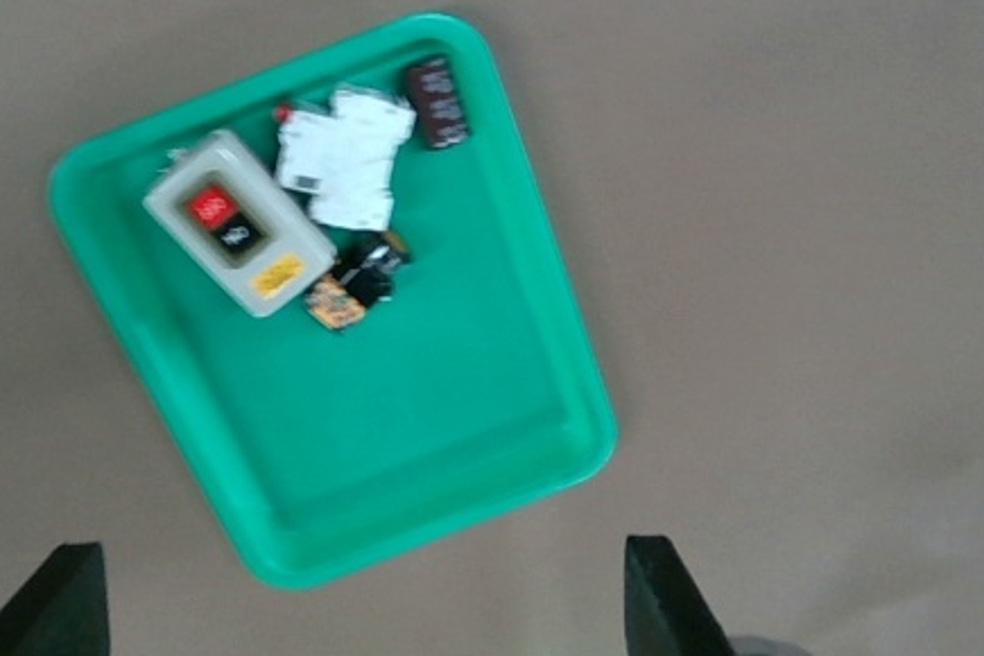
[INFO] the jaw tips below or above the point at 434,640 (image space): above
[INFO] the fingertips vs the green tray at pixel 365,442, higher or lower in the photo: lower
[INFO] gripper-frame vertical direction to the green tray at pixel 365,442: down
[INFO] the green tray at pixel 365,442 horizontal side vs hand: left
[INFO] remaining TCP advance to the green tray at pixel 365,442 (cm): 42.1
